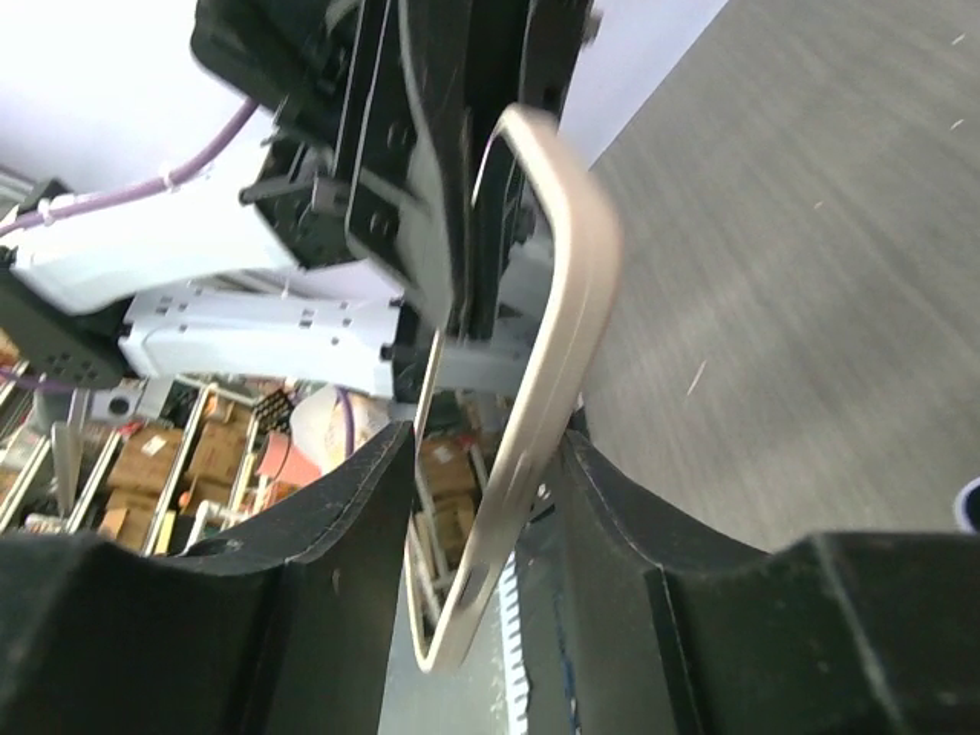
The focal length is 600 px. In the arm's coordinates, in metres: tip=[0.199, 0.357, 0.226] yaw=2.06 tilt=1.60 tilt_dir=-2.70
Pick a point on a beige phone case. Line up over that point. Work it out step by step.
Beige phone case: at (584, 221)
Where the gripper would land: (908, 620)
Gap right in the image ≈ 0.061 m (as if seen from straight overhead; perspective puts the point's pixel left of the landing spot)
Gap up in the image ≈ 0.002 m
Image right, in the arm's axes = (cos(yaw), sin(yaw)) = (cos(2.06), sin(2.06)) = (-0.470, 0.883)
Image up, in the arm's axes = (-sin(yaw), cos(yaw)) = (-0.883, -0.470)
Move = gap right · image right + gap up · image up = 0.061 · (-0.470, 0.883) + 0.002 · (-0.883, -0.470) = (-0.030, 0.053) m
Target = tip + move = (0.199, 0.357) + (-0.030, 0.053) = (0.169, 0.410) m
Length of the move = √((-0.030)² + 0.053²) = 0.061 m
Lined up to begin with (within 0.02 m)? 0.061 ≥ 0.02, so no
